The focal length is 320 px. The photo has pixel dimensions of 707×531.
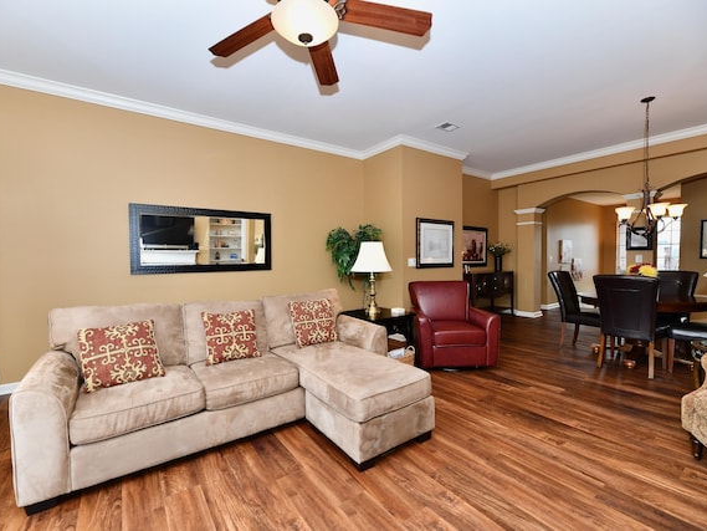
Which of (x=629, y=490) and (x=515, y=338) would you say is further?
(x=515, y=338)

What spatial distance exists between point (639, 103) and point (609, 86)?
72cm

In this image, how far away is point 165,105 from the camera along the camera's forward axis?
10.9ft

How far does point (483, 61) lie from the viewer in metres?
2.69

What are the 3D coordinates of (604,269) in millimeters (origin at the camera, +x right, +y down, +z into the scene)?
(7051, 97, 9325)

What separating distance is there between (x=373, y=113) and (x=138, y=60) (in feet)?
7.28

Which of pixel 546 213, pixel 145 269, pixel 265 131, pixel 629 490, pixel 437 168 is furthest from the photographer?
pixel 546 213

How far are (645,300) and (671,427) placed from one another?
1334mm

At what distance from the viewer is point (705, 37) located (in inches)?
96.9

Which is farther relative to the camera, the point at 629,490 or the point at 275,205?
the point at 275,205

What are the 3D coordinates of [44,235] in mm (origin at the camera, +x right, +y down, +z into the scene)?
(-2804, -272, 2859)

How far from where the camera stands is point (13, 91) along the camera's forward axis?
9.02 feet

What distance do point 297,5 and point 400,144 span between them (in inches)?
123

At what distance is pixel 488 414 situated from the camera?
2.59m

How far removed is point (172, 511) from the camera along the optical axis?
5.20 ft

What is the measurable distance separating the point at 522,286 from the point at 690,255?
2843 mm

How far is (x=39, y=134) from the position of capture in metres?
2.84

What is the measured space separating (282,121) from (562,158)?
4650 millimetres

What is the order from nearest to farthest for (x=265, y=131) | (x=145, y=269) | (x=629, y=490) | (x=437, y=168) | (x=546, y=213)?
(x=629, y=490), (x=145, y=269), (x=265, y=131), (x=437, y=168), (x=546, y=213)

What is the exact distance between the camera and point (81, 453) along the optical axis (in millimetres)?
1642

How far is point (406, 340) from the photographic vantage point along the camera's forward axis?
3816 millimetres

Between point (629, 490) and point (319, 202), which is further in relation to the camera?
point (319, 202)

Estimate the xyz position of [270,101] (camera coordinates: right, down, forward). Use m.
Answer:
(-0.86, -1.68, 3.29)
